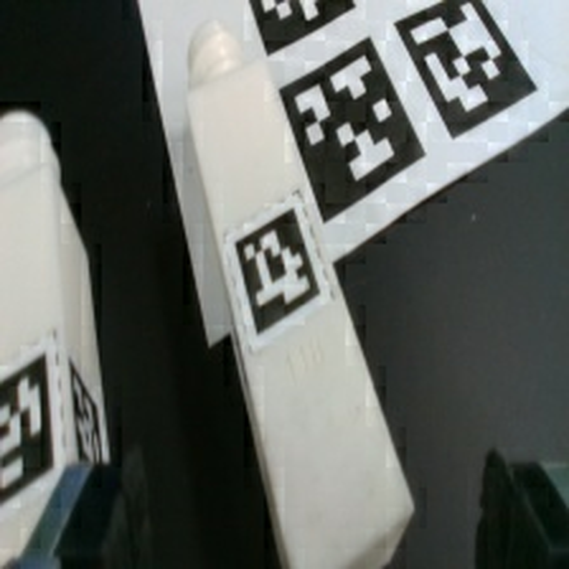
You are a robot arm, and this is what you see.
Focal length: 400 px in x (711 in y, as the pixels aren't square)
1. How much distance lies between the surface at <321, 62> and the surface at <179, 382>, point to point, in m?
0.108 m
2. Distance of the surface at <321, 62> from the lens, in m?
0.191 m
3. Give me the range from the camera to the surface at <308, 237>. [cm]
12.2 cm
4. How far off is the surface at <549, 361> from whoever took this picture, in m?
0.140 m
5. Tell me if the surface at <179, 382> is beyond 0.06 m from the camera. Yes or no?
Yes
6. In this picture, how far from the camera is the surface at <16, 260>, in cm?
12.0 cm
